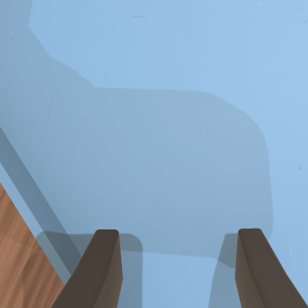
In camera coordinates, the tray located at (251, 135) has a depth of 10.9 cm.
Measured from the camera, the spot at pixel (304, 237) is 10.7 cm away.
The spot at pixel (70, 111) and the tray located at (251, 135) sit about 6.4 cm from each other.
